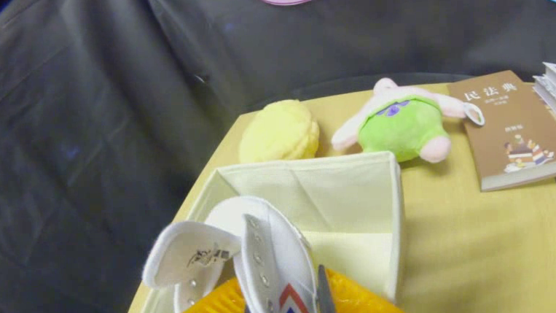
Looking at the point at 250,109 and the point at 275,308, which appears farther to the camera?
the point at 250,109

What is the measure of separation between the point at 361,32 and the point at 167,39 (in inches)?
28.52

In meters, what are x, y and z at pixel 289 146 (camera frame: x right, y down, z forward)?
(0.019, -0.020, 0.397)

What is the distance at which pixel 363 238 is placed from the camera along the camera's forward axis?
0.268m

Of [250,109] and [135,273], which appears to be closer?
[135,273]

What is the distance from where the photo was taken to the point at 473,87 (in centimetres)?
35.2

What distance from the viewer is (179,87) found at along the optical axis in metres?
0.807

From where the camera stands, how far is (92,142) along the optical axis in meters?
0.599

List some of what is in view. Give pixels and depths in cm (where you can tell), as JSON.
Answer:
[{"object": "brown book", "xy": [510, 130]}, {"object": "yellow plush ball", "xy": [279, 132], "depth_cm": 41.5}, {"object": "wooden table", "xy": [514, 257]}, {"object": "open cream fabric storage box", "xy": [357, 195], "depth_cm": 21.9}, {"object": "white canvas shoe", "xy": [273, 271], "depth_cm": 11.9}, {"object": "orange-yellow sole", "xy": [361, 308], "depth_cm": 8.4}]

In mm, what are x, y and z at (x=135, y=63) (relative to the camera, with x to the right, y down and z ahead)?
(-531, -406, 711)

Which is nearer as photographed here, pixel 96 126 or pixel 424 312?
pixel 424 312

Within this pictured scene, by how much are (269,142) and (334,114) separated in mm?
216

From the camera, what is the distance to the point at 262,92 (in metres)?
0.905

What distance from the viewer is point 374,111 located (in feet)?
1.101

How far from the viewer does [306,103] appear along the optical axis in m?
0.628

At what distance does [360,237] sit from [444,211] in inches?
5.25

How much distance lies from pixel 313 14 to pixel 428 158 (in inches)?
23.80

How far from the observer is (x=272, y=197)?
26.4 centimetres
